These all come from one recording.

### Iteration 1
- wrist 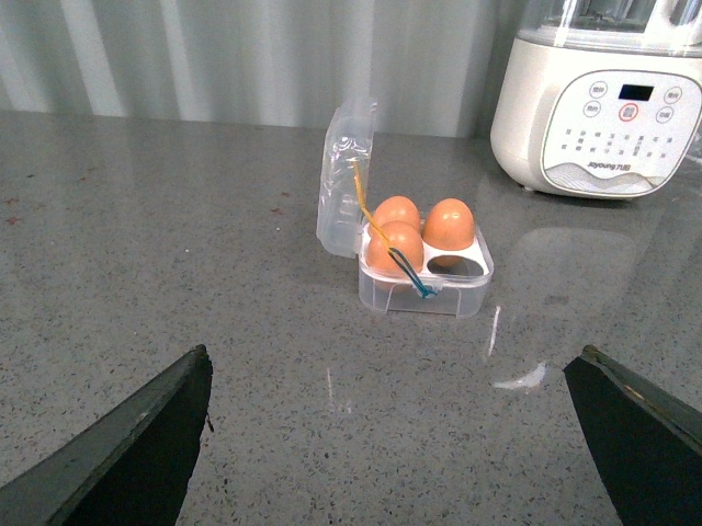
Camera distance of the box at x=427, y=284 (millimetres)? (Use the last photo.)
308 millimeters

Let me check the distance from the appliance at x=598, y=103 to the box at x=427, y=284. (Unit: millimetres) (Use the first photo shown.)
304 millimeters


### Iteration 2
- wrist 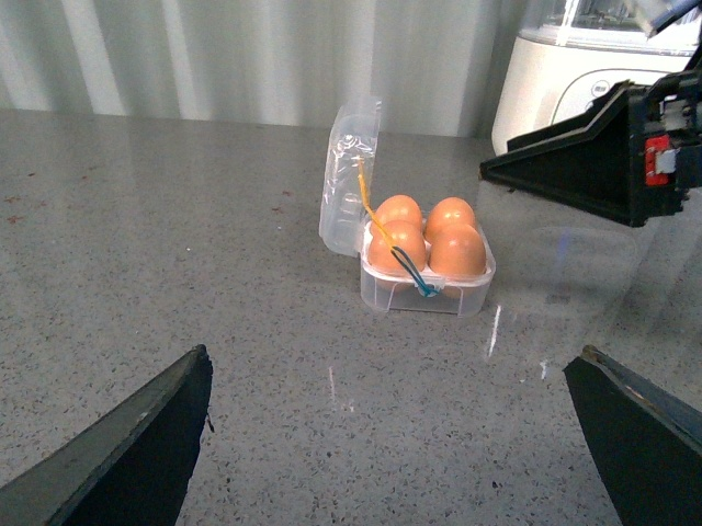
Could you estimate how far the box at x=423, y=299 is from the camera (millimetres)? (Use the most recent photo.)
320 millimeters

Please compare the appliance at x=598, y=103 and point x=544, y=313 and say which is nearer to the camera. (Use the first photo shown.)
Point x=544, y=313

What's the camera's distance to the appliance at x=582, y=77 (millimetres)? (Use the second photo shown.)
446 millimeters

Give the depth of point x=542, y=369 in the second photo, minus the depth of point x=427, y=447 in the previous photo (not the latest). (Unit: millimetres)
52 millimeters

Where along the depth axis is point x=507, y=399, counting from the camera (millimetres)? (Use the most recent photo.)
262 millimeters

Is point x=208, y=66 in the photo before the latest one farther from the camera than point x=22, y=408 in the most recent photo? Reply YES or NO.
YES

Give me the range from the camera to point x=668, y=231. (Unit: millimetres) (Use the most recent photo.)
473 millimeters

